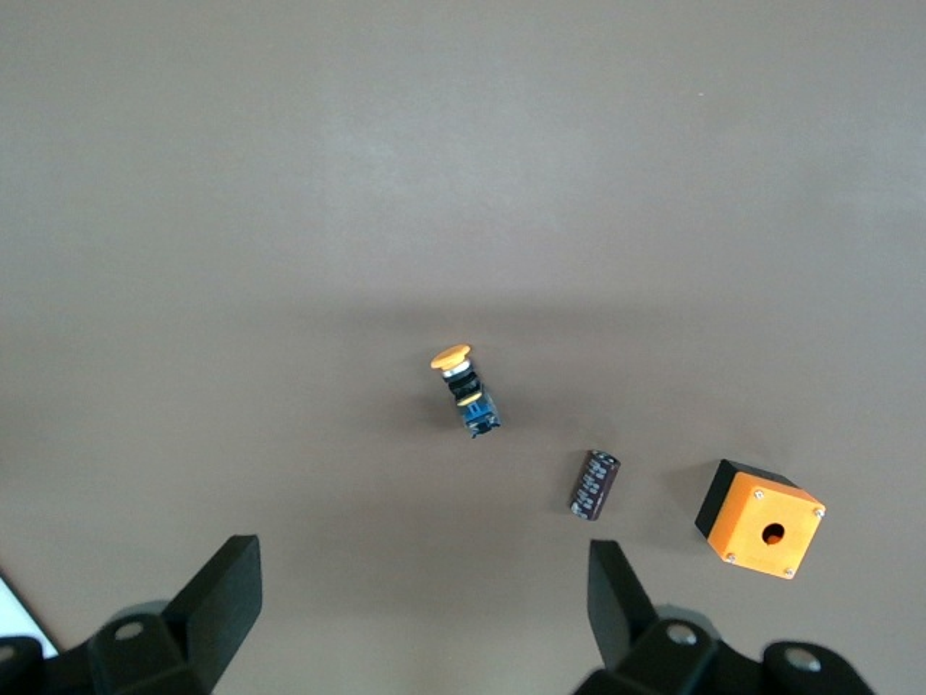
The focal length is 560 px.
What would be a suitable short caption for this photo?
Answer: Small electrical-looking parts before an open gripper
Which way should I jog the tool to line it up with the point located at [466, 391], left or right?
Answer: The answer is right.
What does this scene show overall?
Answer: Three small items lie spread out on a plain grey surface: a blue and black part with a yellow cap, a dark cylinder with pale printing, and a box with a yellow-orange face and a black base. Two black gripper fingers reach in from the bottom of the view.
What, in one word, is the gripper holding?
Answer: Nothing
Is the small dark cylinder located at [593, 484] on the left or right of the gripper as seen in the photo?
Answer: I'm going with right.
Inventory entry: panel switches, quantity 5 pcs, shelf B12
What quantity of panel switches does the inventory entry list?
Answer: 5 pcs
